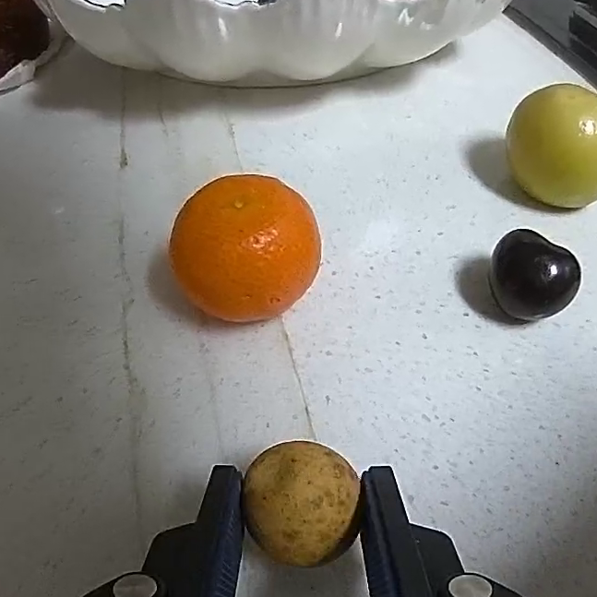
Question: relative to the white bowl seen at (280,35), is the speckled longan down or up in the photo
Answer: down

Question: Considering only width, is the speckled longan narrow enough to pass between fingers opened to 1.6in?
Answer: Yes.

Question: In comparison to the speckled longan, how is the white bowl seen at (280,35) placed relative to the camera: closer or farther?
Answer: farther

